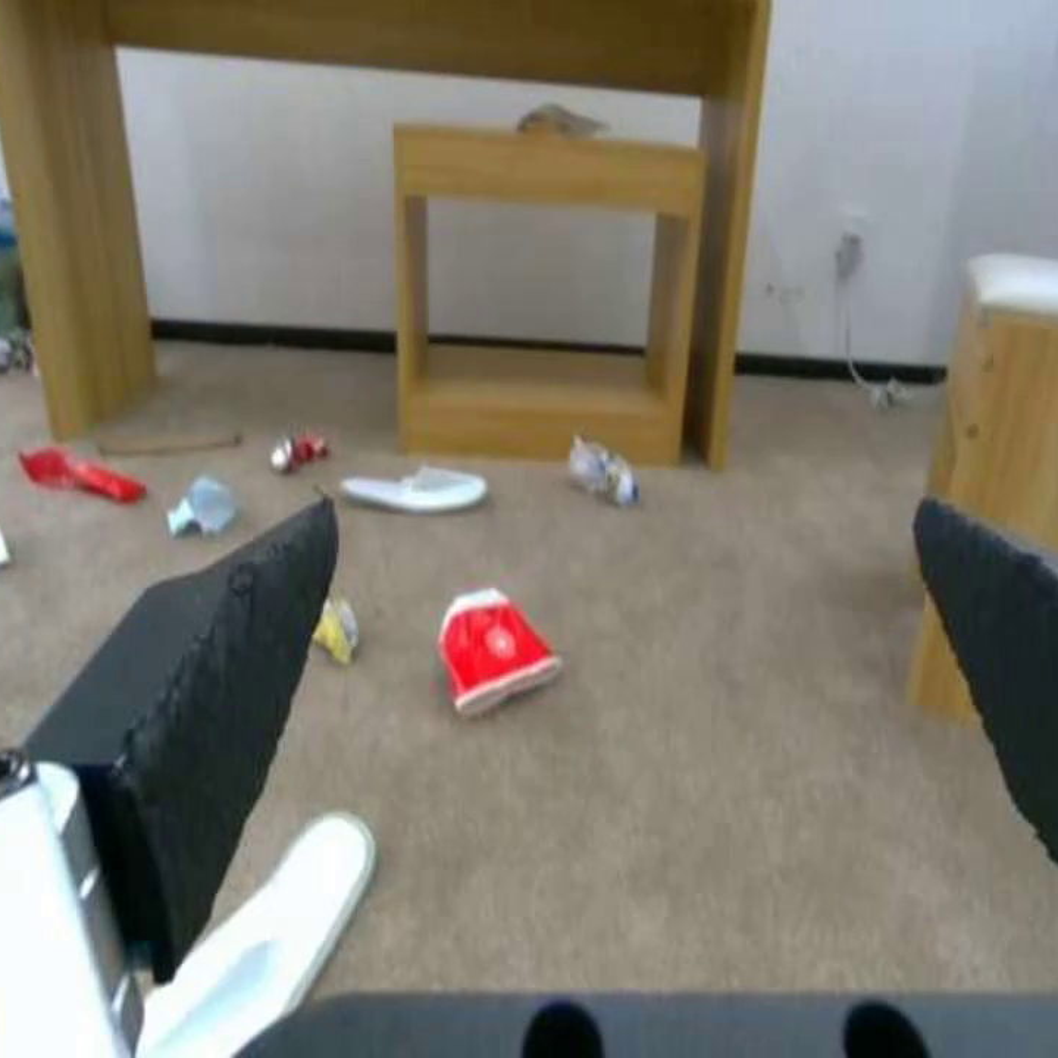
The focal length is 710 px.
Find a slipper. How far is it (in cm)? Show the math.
Pixel: (435, 490)
Opposite edges: (341, 490), (487, 490)
Span in pixels = 487 - 341 = 146 px
Actual span ≈ 25.7 cm
Depth = focal length × actual span / span in pixels = 710 × 25.7 / 146 = 125.0 cm
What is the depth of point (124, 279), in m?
1.59
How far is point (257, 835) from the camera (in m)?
0.70
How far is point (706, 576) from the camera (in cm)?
116.5
